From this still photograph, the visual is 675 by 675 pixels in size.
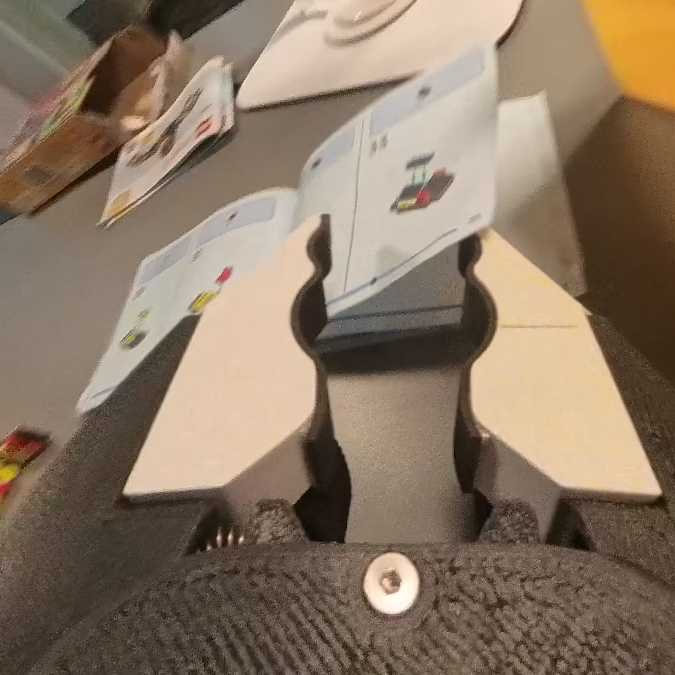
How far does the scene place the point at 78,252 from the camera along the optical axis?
1.313ft

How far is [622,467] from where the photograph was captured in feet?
0.21

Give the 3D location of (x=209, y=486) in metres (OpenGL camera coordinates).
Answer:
(-0.016, -0.019, -0.071)

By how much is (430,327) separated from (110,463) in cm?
12.0

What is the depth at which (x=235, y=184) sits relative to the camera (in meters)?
0.30

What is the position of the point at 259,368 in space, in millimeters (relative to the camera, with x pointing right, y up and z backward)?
(-13, -4, -86)

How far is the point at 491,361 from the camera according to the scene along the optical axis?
0.269ft

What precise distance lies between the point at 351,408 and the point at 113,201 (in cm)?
31.9

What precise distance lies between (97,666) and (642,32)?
0.18 metres

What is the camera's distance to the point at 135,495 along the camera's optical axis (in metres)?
0.07

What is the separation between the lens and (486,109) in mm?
129

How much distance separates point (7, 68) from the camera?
9.690 ft

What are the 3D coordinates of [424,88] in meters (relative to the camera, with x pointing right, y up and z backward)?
(0.035, 0.099, -0.165)

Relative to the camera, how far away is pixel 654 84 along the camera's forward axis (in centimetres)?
13.3

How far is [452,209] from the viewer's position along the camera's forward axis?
121mm

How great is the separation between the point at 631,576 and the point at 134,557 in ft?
0.19
